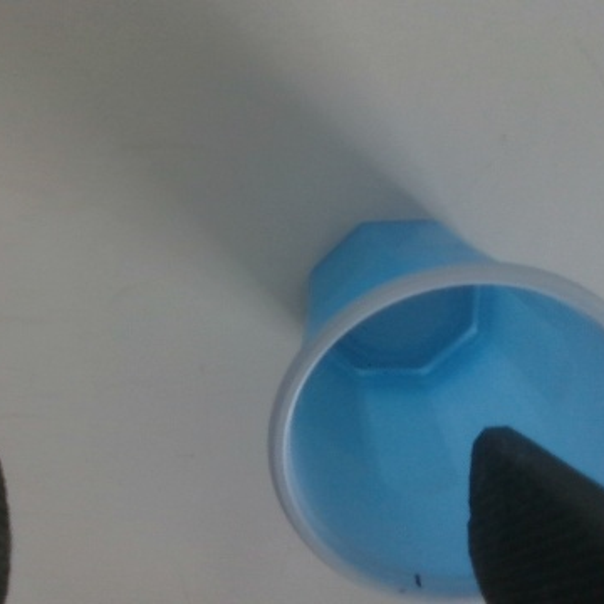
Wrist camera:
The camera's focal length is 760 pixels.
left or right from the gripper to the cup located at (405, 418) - right
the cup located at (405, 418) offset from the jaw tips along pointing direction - 7.3 centimetres
